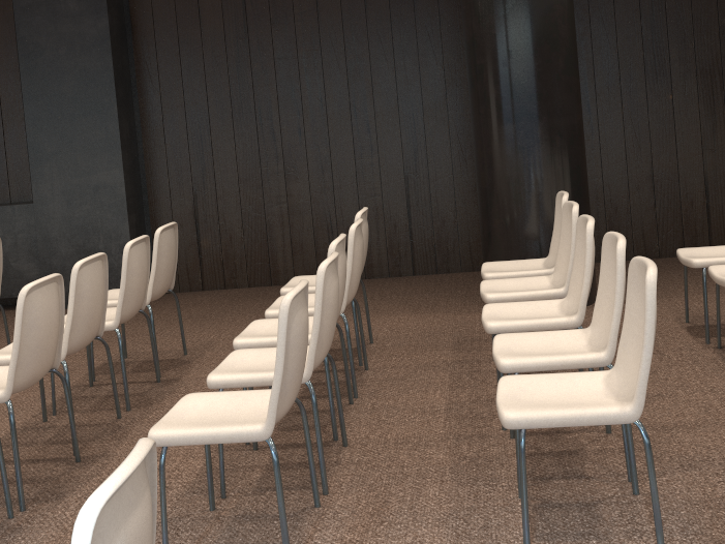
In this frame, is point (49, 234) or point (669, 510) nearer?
point (669, 510)

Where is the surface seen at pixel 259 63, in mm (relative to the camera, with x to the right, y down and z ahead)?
(-926, -1857, 7936)

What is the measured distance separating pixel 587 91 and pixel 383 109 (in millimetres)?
1784

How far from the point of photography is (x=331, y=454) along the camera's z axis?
4099 mm

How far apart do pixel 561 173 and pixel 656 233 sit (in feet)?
6.87

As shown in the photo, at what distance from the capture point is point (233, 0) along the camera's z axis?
7.85m

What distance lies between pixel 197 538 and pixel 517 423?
4.18ft

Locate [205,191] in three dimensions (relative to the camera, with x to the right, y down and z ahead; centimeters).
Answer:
(-142, -73, 820)

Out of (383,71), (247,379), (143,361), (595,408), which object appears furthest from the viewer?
(383,71)

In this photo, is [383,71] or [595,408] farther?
[383,71]

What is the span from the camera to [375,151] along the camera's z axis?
797cm

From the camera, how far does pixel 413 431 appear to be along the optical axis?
4.28 meters

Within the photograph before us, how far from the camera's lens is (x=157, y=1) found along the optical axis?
312 inches

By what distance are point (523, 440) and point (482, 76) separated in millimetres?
3761

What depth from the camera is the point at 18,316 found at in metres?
3.74

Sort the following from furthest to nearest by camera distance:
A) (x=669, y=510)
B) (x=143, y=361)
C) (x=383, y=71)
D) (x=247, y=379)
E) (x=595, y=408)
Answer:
(x=383, y=71) → (x=143, y=361) → (x=247, y=379) → (x=669, y=510) → (x=595, y=408)

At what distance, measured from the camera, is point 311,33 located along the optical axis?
7.84m

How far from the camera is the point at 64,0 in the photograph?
761 centimetres

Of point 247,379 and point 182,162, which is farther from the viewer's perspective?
point 182,162

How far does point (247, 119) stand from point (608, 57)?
3217 mm

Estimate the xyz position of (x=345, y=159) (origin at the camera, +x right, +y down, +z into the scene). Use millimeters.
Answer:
(-148, -999, 8015)

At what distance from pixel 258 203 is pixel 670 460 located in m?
5.14

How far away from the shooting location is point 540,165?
6129 millimetres
